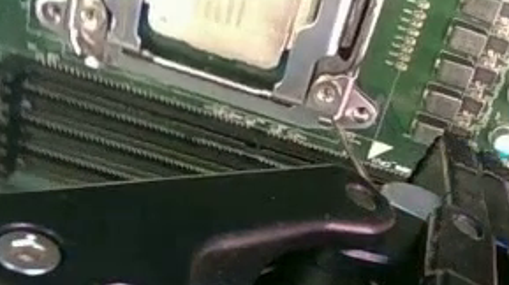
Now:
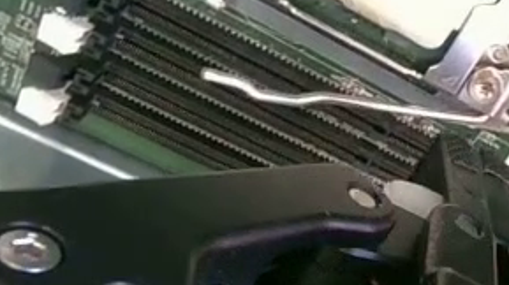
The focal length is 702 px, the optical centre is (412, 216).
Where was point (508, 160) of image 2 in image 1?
[372, 153]
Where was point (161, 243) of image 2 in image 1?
on the gripper
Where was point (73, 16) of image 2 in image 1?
out of view
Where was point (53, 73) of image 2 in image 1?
out of view
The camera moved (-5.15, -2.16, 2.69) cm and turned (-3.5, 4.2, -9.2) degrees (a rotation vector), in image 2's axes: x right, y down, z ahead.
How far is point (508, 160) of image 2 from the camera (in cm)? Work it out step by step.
Same point in image 1: (372, 153)
Lens distortion: small
With the camera's turn undone = (372, 153) rotated by (3.5, -4.2, 9.2) degrees = (334, 99)
Disparity in x = 334 − 508 = -174 px
Pixels from centre = 334 − 412 = -78 px
Depth = (focal length × move right − pixels from centre × move ahead) / disparity = (702 × (-5.15) − (-78) × 2.69) / (-174) = (-3615.3 − (-209.82)) / (-174) = -3405.48 / (-174) = 19.6 cm
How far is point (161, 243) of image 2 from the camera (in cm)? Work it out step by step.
Same point in image 1: it moves with the camera, so can't triangulate
Depth ≈ 8.0 cm
